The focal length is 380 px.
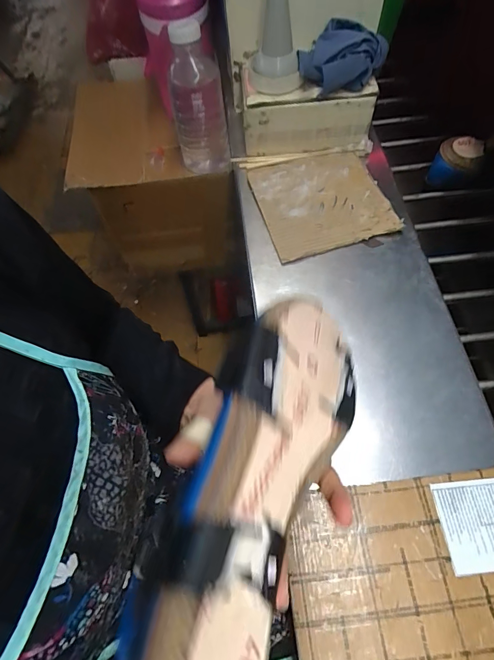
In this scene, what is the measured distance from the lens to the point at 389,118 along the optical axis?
722 millimetres

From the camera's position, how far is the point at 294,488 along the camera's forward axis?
199 millimetres

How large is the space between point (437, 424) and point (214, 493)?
319mm

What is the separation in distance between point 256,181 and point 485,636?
22.64 inches

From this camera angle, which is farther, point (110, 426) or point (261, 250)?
point (261, 250)

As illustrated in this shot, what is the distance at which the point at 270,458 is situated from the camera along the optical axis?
0.629 ft

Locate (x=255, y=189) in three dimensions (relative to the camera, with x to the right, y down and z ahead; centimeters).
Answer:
(1.3, -20.9, 57.2)

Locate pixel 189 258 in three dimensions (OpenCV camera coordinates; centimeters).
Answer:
(-14.0, -17.5, 93.8)

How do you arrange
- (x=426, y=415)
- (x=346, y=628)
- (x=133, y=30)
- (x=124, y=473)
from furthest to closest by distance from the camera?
(x=133, y=30) → (x=426, y=415) → (x=346, y=628) → (x=124, y=473)

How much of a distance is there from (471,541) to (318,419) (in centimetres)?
26.0

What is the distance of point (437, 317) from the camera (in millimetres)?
467

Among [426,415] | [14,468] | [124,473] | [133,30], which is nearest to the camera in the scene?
[14,468]

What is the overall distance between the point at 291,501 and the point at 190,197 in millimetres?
671

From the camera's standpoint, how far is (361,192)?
1.834ft

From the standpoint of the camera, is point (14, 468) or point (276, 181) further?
point (276, 181)

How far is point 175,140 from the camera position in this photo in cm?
73.1

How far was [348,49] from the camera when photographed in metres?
0.523

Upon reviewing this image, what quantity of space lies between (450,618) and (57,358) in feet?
1.248

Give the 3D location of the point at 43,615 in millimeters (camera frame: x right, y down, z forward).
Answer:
(-105, 147, 197)

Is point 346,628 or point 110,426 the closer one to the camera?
point 110,426

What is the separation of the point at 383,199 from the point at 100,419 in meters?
0.481

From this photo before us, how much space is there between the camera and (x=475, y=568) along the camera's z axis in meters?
0.343

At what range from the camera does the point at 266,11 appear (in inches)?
21.63
